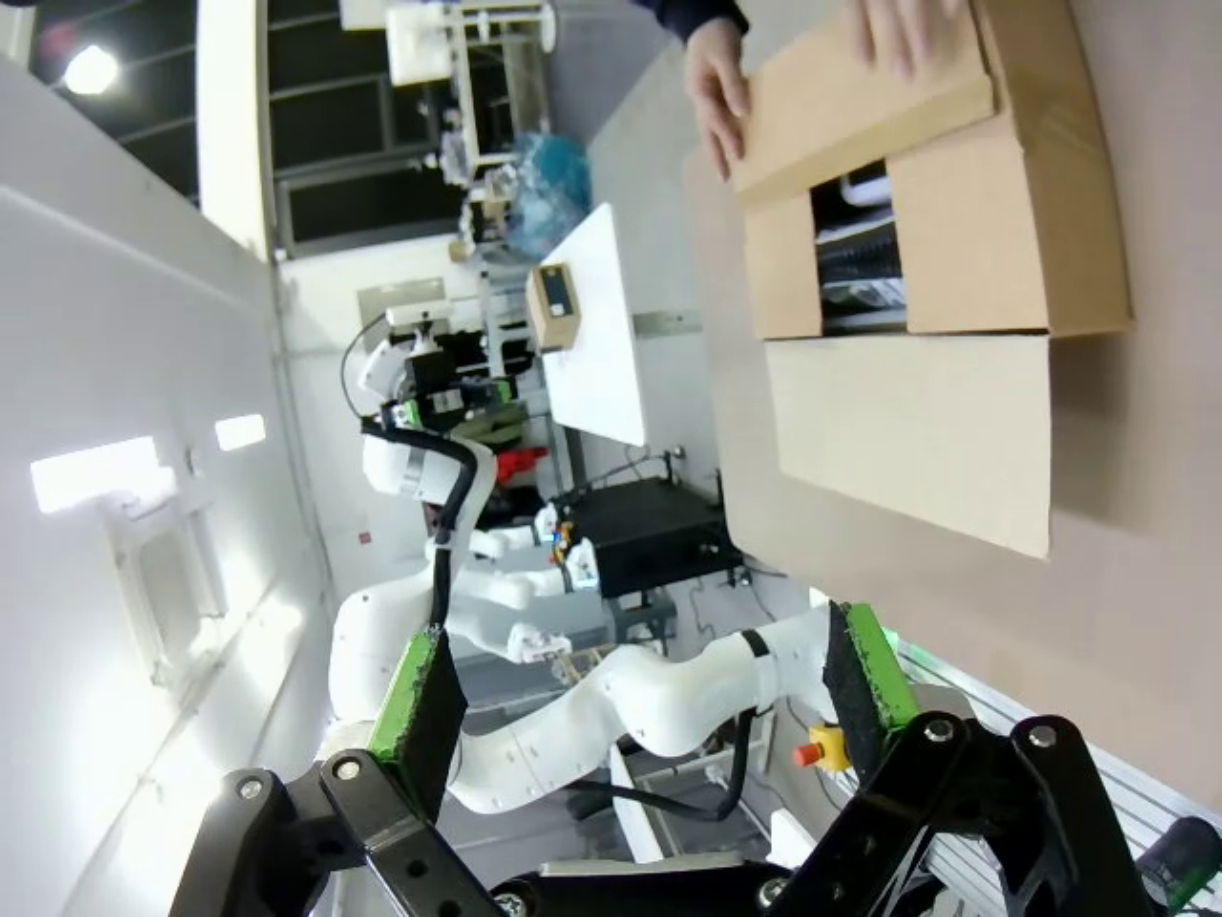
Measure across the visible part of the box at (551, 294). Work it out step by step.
Actual size ~ 24.9 cm
Edges: (546, 265), (561, 348)
Apparent size = sqrt((561 - 546)**2 + (348 - 265)**2) = 84 px
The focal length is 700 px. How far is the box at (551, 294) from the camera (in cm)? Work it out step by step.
Depth = focal length * actual size / apparent size = 700 * 24.9 / 84 = 207.5 cm
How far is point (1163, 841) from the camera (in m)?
0.427
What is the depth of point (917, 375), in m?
0.448
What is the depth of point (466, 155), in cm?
448.5
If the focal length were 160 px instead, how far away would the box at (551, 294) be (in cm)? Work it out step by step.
Depth = focal length * actual size / apparent size = 160 * 24.9 / 84 = 47.4 cm
